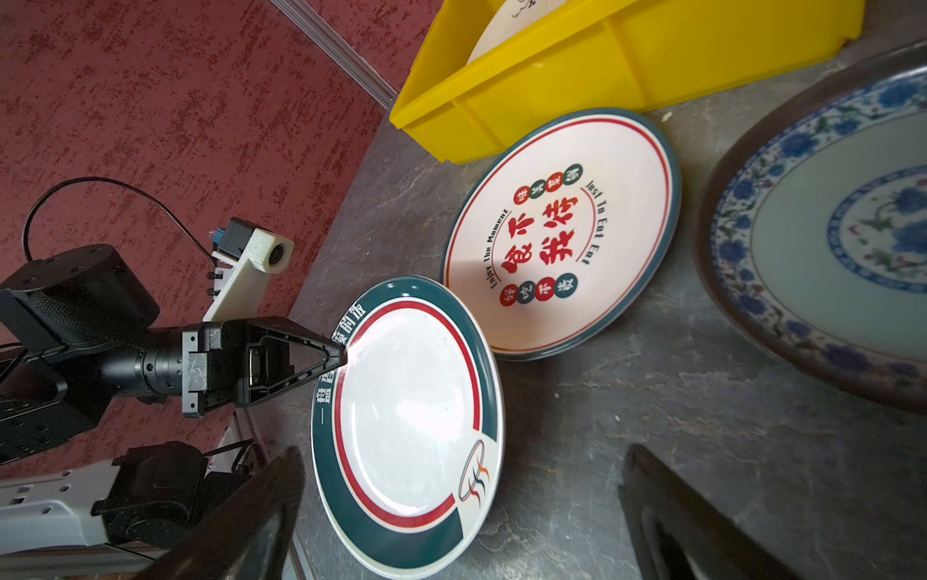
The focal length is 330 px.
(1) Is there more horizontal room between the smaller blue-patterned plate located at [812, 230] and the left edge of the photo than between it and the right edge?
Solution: yes
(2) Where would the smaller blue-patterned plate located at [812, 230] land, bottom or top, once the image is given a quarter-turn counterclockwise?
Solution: top
